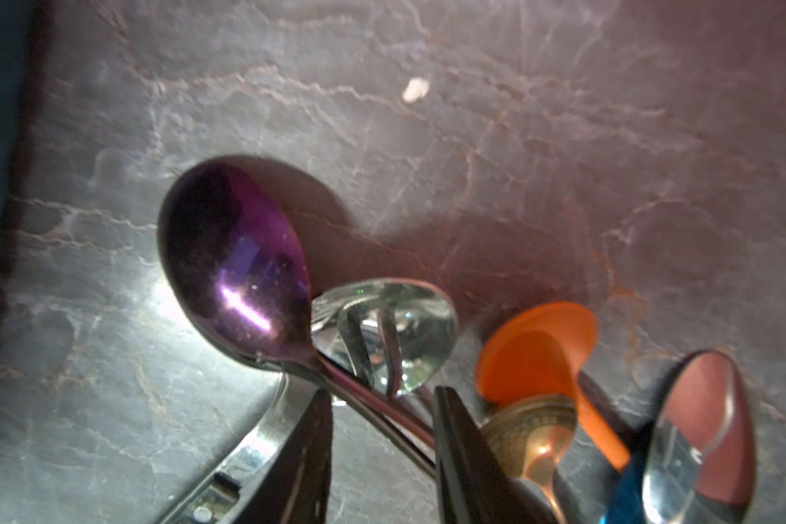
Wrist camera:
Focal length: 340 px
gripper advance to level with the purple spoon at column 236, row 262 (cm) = 1.4
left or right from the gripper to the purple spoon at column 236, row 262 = left
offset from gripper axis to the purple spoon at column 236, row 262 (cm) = 4.0 to the left, 3.7 up
